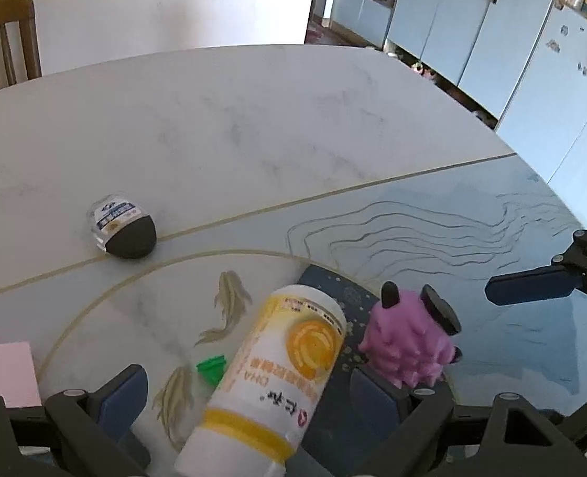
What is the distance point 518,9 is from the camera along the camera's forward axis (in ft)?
4.856

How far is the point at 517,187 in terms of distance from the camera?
1.251ft

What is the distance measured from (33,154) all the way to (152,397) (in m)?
0.241

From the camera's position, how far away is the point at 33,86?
35.3 centimetres

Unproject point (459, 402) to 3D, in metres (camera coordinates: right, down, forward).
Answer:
(0.104, 0.096, 0.209)

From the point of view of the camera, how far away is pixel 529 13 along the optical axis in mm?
1440

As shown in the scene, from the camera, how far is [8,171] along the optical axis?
263 mm

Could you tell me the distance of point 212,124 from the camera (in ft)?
1.117

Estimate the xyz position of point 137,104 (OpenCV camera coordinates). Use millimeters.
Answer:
(-149, -135, 347)

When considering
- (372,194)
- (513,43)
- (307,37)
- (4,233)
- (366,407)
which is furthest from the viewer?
(307,37)

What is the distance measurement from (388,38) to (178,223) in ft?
8.507

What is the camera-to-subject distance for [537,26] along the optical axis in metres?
1.429

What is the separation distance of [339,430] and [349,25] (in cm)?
298.6

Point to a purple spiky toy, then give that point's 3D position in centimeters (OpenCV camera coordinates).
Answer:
(408, 342), at (5.7, 5.0, 18.2)

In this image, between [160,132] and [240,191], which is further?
[160,132]

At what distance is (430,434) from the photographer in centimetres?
7.6

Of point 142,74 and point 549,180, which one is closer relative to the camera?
point 142,74

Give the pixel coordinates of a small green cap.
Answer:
(212,368)

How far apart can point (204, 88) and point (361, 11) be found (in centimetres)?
260.5
